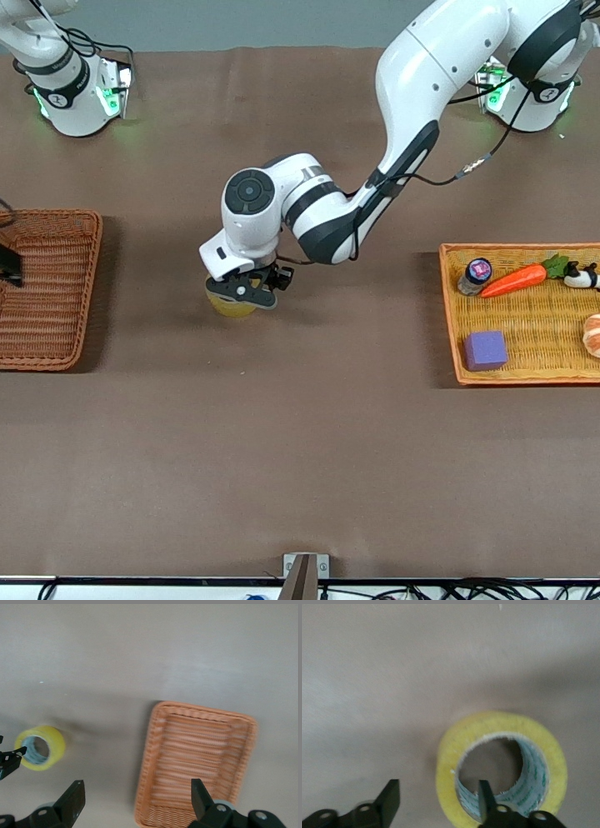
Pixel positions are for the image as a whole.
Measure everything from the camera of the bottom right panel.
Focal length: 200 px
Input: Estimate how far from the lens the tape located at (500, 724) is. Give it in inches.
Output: 5.9 inches.
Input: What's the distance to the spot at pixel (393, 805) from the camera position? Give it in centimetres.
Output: 14.3 centimetres.
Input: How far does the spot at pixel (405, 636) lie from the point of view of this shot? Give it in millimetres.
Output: 187 millimetres.
